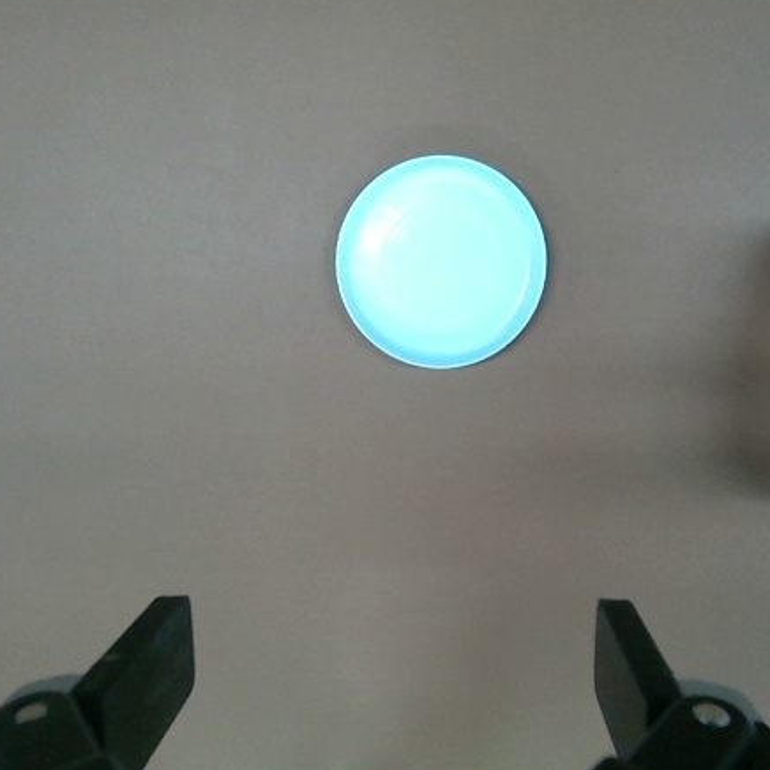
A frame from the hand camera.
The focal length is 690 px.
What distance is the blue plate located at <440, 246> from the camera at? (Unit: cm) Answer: 60.9
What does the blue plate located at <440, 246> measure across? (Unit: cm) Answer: 18.6
